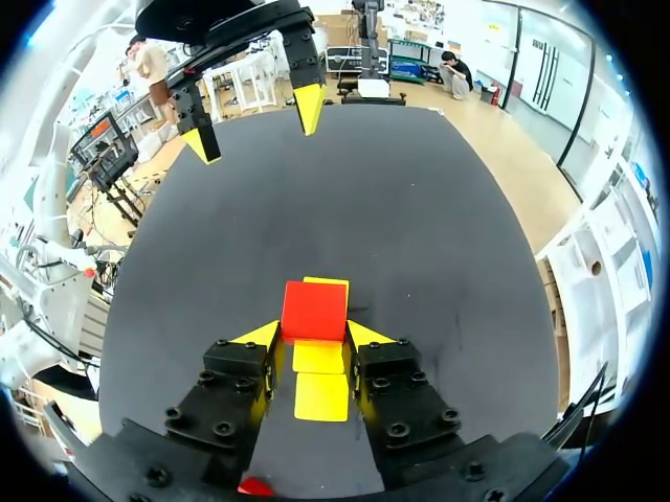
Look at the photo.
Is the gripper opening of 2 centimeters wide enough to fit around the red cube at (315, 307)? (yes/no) no
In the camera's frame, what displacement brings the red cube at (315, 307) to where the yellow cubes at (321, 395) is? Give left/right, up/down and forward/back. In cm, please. right: 0.3 centimeters; down: 5.5 centimeters; back: 0.1 centimeters
